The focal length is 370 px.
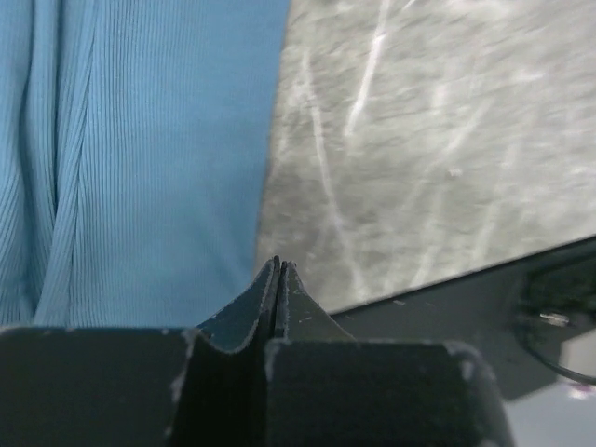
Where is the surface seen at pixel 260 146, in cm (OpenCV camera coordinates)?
(-1.9, -4.1, 18.7)

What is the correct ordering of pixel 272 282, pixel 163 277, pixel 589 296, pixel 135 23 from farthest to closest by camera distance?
pixel 589 296 > pixel 163 277 > pixel 135 23 > pixel 272 282

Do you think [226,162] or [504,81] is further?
[504,81]

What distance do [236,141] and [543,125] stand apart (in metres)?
0.22

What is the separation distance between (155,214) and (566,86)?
0.952 ft

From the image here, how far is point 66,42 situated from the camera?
0.490 ft

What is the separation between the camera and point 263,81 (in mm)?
181

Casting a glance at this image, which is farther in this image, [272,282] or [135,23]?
[135,23]

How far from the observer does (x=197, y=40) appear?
0.545 feet

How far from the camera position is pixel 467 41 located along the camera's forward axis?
0.22 metres

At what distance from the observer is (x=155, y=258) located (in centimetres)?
17.9

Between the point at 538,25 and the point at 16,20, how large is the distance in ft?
0.95

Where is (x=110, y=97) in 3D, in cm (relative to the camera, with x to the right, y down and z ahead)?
(-8.1, -5.6, 15.8)

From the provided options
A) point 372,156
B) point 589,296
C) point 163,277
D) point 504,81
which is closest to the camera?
point 163,277

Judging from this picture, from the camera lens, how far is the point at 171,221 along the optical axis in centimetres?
17.9

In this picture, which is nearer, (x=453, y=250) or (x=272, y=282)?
(x=272, y=282)

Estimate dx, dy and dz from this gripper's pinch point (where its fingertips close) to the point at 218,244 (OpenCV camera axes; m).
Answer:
(-0.035, -0.008, 0.040)

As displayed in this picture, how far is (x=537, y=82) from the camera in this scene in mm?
247

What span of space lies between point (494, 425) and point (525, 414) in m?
0.38

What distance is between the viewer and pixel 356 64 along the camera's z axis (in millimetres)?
197

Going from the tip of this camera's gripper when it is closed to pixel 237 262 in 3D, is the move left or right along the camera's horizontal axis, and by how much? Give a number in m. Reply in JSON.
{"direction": "left", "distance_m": 0.025}

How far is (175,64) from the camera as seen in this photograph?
0.542ft

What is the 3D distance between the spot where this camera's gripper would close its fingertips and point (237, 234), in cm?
5.1

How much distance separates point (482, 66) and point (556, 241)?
157mm

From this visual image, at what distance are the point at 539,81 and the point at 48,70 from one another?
28.9cm

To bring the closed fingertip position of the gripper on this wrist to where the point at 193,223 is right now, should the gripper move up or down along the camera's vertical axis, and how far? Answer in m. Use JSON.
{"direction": "up", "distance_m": 0.019}

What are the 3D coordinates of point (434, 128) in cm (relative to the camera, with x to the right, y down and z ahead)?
(8.5, -6.0, 22.4)
